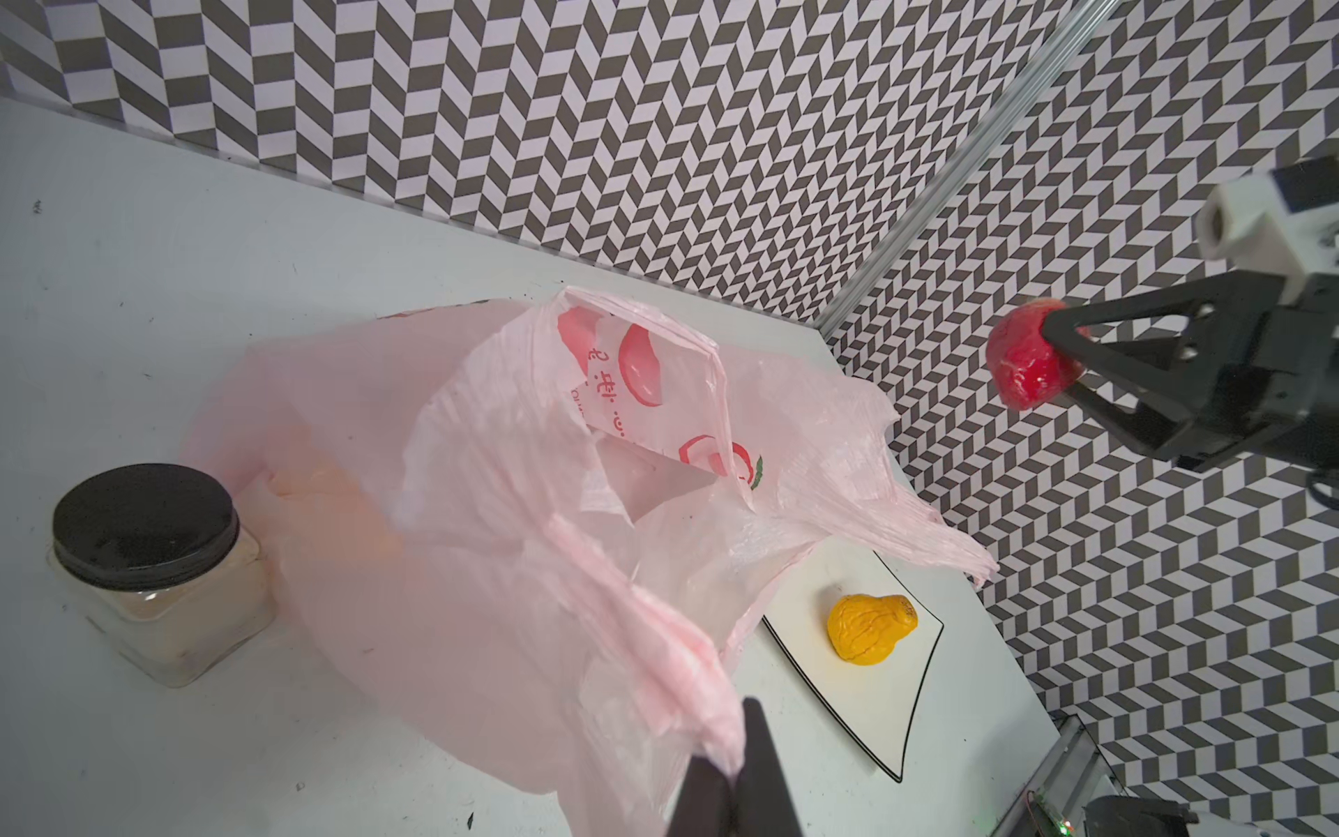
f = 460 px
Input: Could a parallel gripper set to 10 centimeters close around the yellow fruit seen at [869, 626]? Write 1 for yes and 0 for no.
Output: 1
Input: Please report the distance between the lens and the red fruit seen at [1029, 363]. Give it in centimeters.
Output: Its depth is about 27.0 centimeters.
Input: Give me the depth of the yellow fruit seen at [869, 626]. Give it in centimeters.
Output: Roughly 44.8 centimeters.
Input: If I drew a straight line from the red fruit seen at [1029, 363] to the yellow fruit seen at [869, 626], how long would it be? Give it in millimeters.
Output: Around 272 millimeters.
